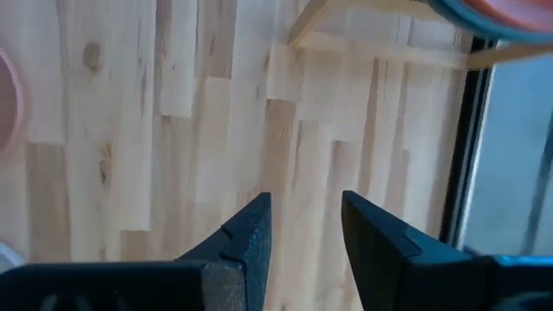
claw tip to the pale pink plate at (10, 85) distance - 0.366 meters
